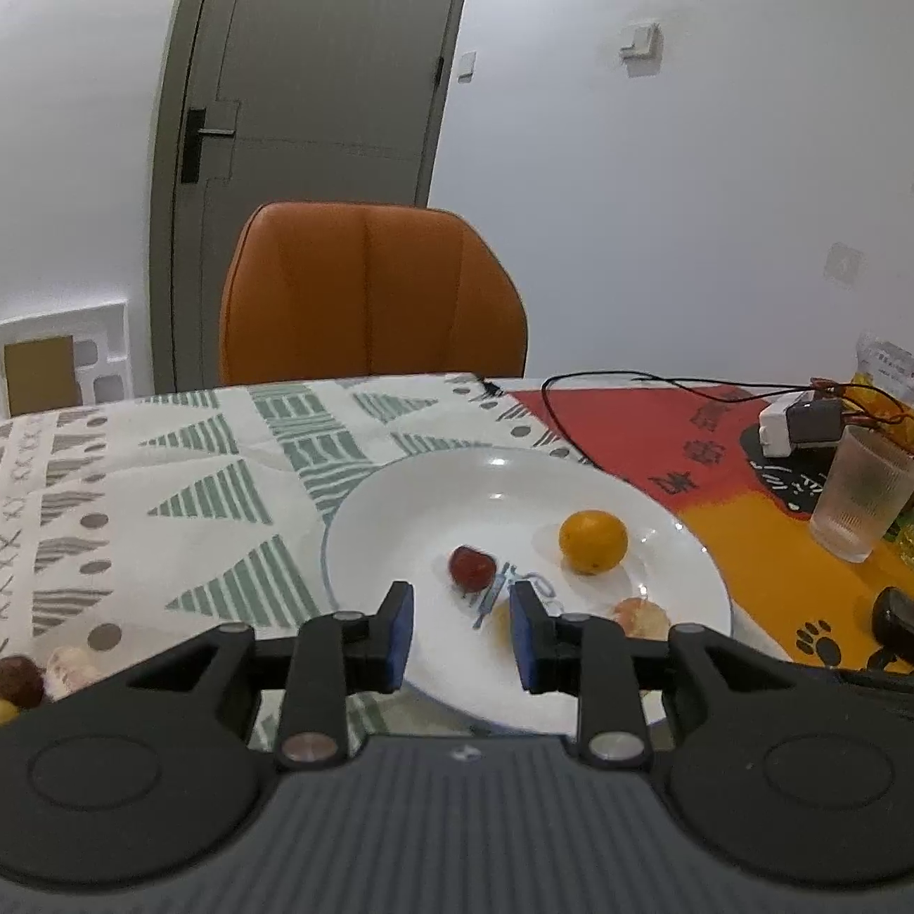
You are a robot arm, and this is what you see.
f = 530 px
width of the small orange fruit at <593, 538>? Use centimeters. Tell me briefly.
Approximately 3.9 cm.
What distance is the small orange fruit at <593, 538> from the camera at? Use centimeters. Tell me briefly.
Somewhere near 27.7 cm.
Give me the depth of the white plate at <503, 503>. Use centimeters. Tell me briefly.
Maybe 32.1 cm.
